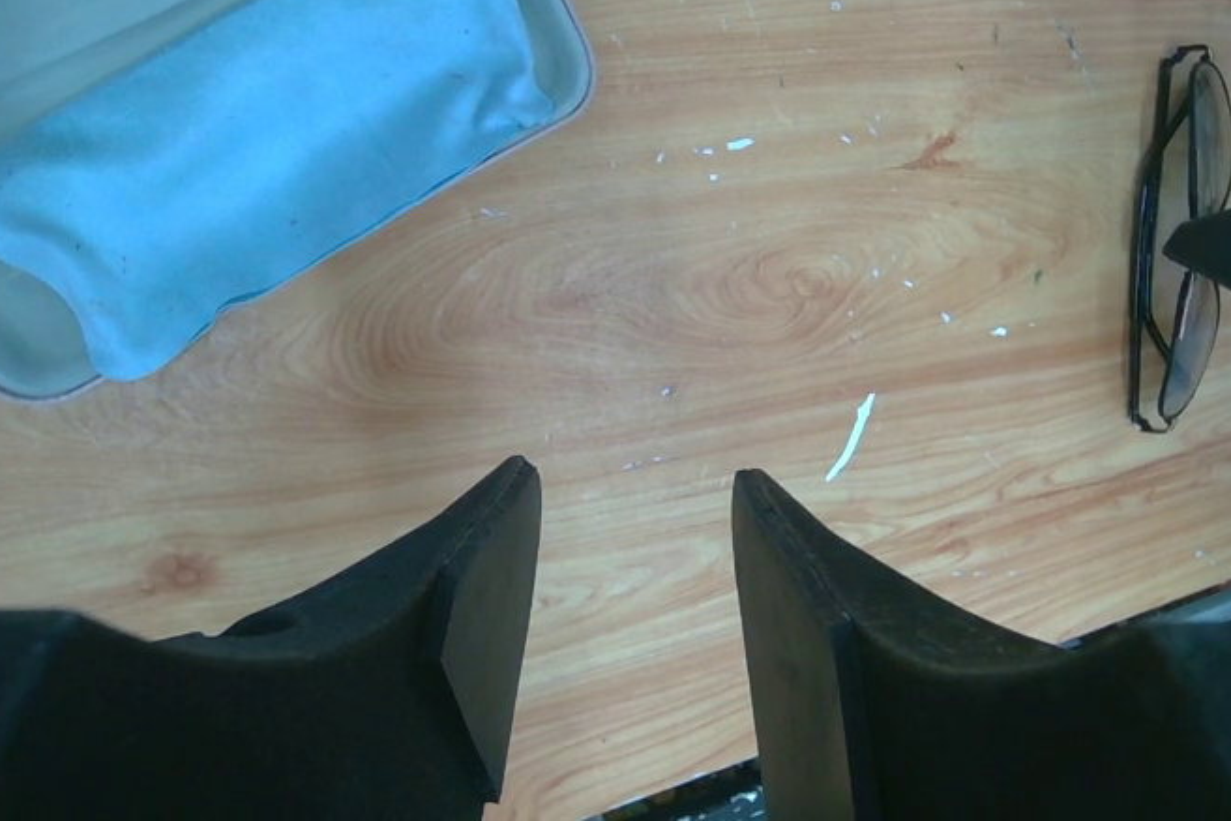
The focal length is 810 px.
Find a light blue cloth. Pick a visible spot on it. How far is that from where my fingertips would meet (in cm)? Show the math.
Where the fingertips would meet: pixel (630, 480), depth ≈ 14.9 cm
Light blue cloth: pixel (175, 192), depth ≈ 18.6 cm
Ahead = object depth - fingertip depth = 18.6 - 14.9 = 3.7 cm
Right of the fingertips ≈ -10.6 cm
Down from the fingertips ≈ -6.2 cm
Straight-line distance = sqrt(ahead^2 + right^2 + down^2) = sqrt(3.7^2 + (-10.6)^2 + (-6.2)^2) = 12.8 cm
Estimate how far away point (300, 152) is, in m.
0.196
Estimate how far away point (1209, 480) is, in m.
0.352
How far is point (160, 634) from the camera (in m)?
0.211
